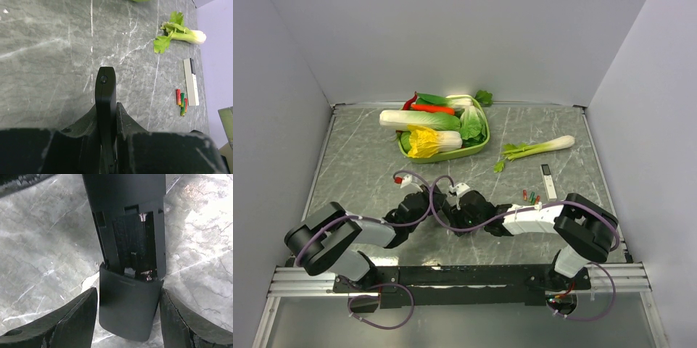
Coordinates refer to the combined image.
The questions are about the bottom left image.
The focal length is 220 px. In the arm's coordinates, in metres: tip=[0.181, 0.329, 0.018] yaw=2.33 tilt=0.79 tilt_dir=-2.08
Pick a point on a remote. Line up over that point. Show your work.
Remote: pixel (125, 185)
Spot straight below the gripper: (127, 293)
Offset right in the image ≈ 0.013 m
Offset up in the image ≈ 0.061 m
Image right, in the arm's axes = (cos(yaw), sin(yaw)) = (cos(2.33), sin(2.33)) = (-0.688, 0.725)
Image up, in the arm's axes = (-sin(yaw), cos(yaw)) = (-0.725, -0.688)
Move = offset right × image right + offset up × image up = 0.013 × (-0.688, 0.725) + 0.061 × (-0.725, -0.688) = (-0.053, -0.033) m
Target = tip + move = (0.181, 0.329) + (-0.053, -0.033) = (0.128, 0.296) m
Distance to move = √((-0.053)² + (-0.033)²) = 0.062 m
Lined up before moving (within 0.02 m)? 0.062 ≥ 0.02, so no
